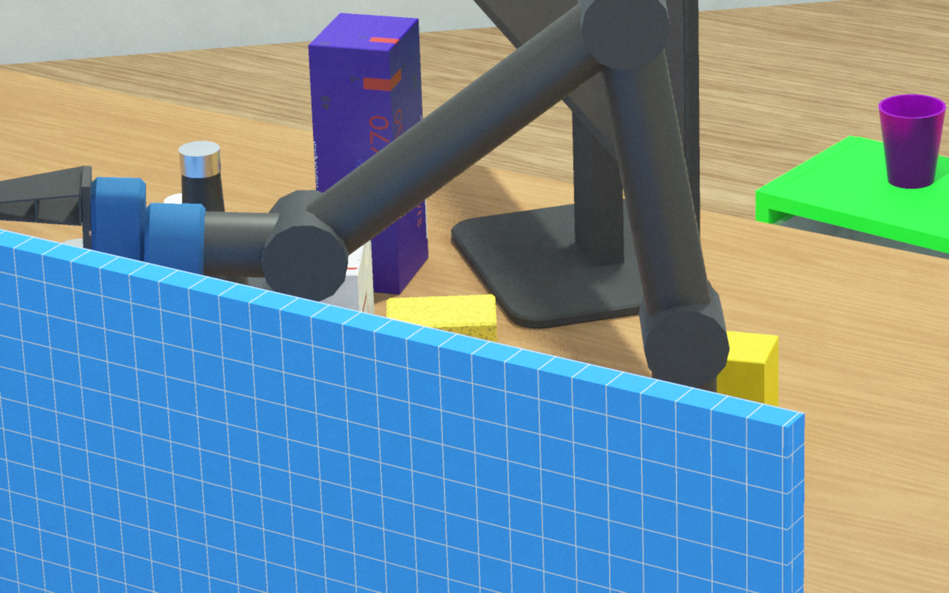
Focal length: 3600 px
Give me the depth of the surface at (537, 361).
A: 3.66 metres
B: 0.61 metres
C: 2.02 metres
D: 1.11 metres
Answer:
C
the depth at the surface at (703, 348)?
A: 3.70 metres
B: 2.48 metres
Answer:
B
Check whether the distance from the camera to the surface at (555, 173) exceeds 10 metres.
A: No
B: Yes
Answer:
A
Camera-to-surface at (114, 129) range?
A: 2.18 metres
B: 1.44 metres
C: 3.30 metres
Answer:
C
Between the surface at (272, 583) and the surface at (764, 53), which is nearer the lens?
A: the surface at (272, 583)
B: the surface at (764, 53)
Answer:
A
